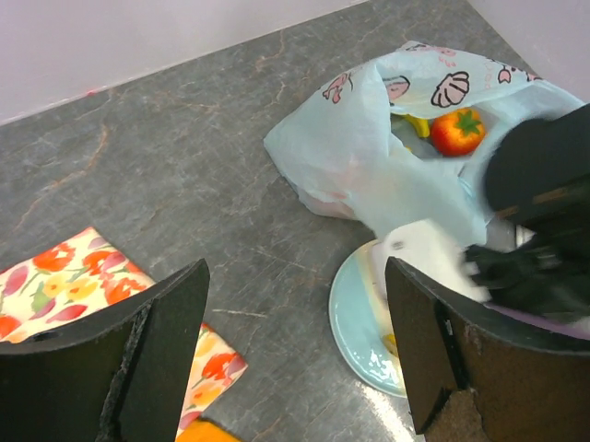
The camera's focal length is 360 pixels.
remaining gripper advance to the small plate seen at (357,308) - 13 cm
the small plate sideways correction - 8 cm right
